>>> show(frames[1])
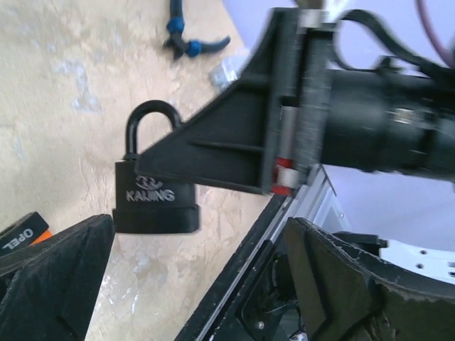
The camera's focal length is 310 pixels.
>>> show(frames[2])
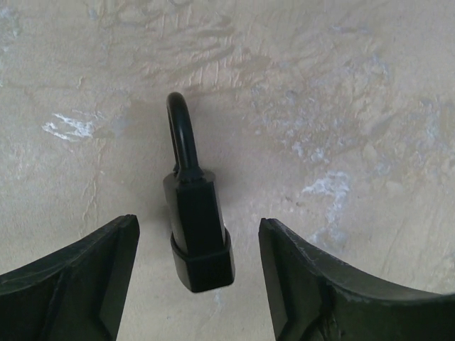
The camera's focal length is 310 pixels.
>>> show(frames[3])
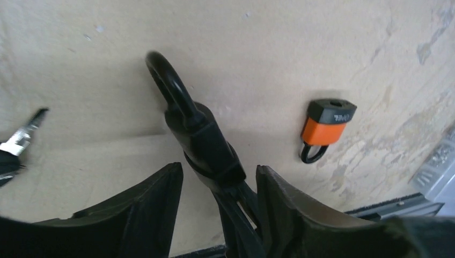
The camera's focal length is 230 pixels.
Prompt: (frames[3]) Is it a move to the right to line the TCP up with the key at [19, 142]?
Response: no

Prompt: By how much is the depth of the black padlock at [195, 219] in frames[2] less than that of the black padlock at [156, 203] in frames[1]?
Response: 0.063 m

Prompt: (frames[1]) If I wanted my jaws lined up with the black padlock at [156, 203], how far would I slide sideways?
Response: left by 0.029 m

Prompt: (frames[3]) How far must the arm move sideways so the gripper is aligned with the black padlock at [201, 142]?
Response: left by 0.008 m

